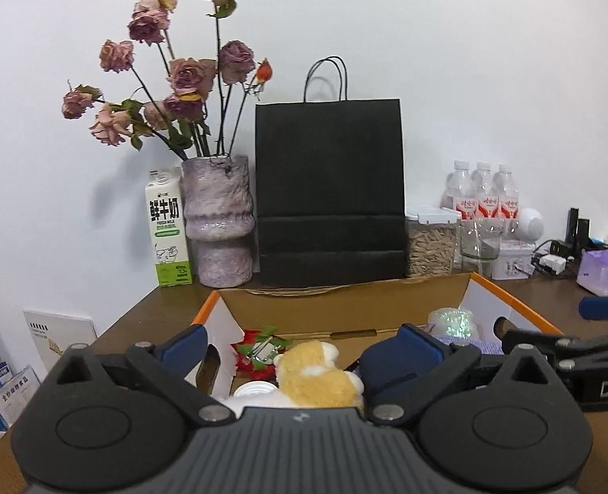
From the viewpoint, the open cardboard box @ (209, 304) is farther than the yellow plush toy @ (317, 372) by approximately four inches.
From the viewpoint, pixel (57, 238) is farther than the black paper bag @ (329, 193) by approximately six inches.
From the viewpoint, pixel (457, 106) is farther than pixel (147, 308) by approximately three inches.
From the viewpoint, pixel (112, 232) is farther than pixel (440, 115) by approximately four inches.
